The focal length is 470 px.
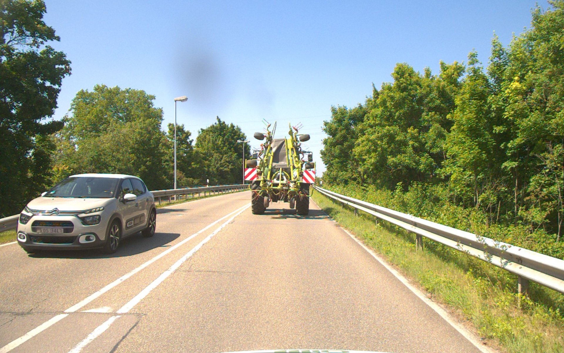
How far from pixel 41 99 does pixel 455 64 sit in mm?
20861

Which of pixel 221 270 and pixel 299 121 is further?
pixel 299 121

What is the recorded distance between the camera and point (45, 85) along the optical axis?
60.7 feet

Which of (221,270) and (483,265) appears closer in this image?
(483,265)

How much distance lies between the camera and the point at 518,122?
14617mm

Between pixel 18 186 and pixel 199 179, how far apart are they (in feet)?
140

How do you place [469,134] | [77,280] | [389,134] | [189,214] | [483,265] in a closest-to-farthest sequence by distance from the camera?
[483,265] < [77,280] < [189,214] < [469,134] < [389,134]

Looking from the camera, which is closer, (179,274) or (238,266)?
(179,274)

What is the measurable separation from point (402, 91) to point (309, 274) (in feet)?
70.8

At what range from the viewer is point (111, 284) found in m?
6.56

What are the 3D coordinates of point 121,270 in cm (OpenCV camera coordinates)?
(-260, 145, 748)

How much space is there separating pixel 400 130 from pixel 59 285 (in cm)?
2624

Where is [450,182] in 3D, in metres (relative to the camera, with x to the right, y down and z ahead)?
(8.48, 0.43, 24.61)

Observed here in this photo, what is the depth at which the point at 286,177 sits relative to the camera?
56.5ft

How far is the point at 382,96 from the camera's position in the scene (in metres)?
27.9

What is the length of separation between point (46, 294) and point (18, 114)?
15.3 meters

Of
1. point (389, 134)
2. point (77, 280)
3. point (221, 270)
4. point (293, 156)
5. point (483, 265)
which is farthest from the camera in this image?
point (389, 134)

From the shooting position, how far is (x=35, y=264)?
784cm

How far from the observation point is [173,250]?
9.60m

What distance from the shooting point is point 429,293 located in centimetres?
625

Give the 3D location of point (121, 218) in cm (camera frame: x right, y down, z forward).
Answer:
(-335, 86, 960)

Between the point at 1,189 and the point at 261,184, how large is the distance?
11.3m

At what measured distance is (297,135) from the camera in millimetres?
17397
